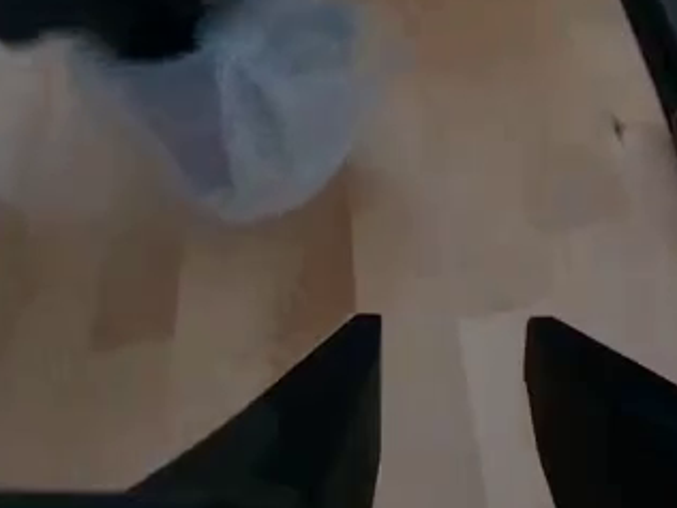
Query: How far is the spot at x=669, y=219 from me, looking through this camera?
Options: 30.9cm | 67.7cm
Result: 30.9cm
Query: How far is the spot at x=570, y=262 from me, looking through this camera?
Options: 30.9cm | 21.5cm | 14.9cm
Result: 30.9cm
Query: How far is the spot at x=465, y=28 from me, looking through this camera?
Options: 18.1cm | 38.5cm
Result: 38.5cm
Query: How far is the spot at x=472, y=412 from me, looking through this camera?
Options: 53.9cm | 28.8cm
Result: 28.8cm
Query: How far is the spot at x=273, y=431 from me, looking through this camera?
Options: 6.8cm | 11.2cm
Result: 6.8cm
Query: How far is the spot at x=450, y=69 from me, looking through this camera?
Options: 21.6cm | 37.4cm | 112.4cm | 64.8cm
Result: 37.4cm
Query: what is distance of the spot at x=318, y=254 to the camera
Options: 128.8cm | 66.0cm | 251.6cm | 33.8cm
Result: 33.8cm
Query: what's the real distance the spot at x=472, y=412 to the spot at x=273, y=431
Options: 7.4cm | 13.1cm | 23.4cm | 41.6cm
Result: 23.4cm
